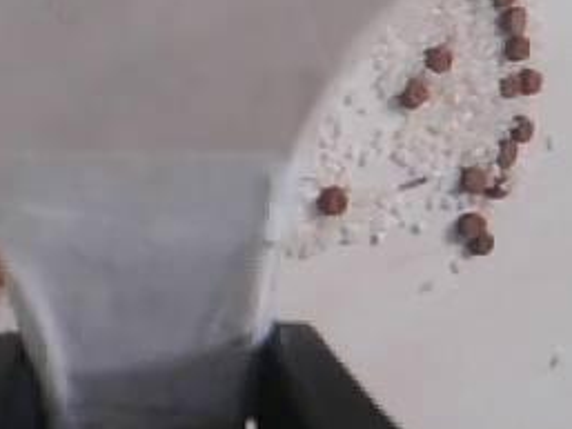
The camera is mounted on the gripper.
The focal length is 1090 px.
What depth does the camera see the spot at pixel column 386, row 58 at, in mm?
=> 284
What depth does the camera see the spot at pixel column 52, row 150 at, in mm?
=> 105
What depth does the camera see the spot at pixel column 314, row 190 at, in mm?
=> 282
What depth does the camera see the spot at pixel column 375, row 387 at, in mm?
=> 316
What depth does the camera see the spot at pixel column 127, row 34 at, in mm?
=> 103
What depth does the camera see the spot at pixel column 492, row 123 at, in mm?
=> 313
